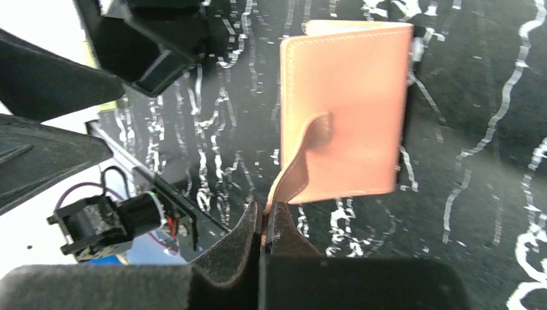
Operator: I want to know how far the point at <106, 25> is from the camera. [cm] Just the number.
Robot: 37.6
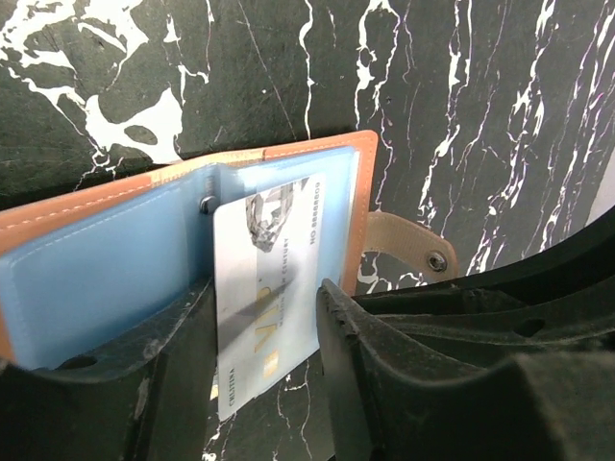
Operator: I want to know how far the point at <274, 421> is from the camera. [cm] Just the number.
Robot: 21.7
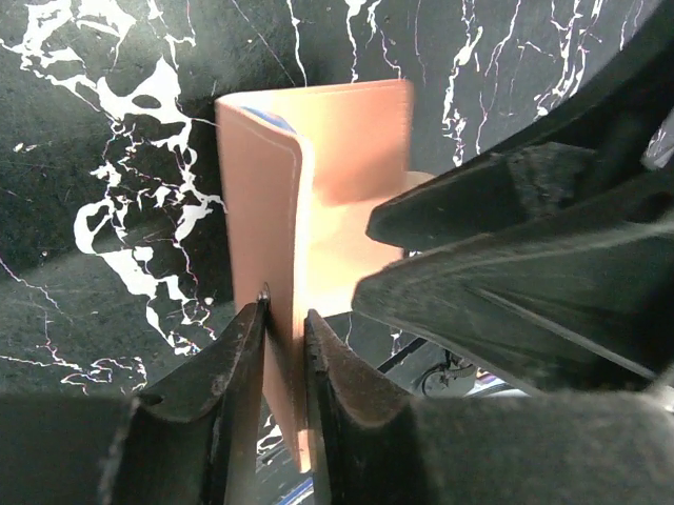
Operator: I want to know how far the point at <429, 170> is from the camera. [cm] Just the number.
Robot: 26.9
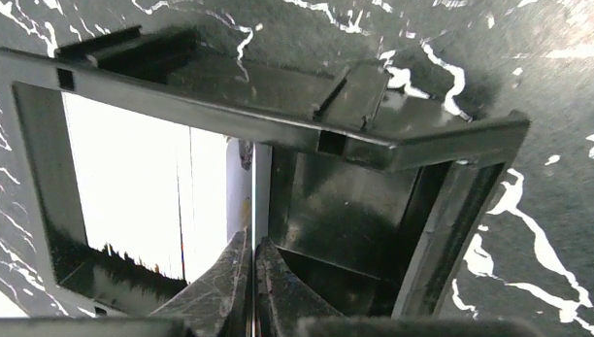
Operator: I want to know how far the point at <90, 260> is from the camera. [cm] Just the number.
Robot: 19.1
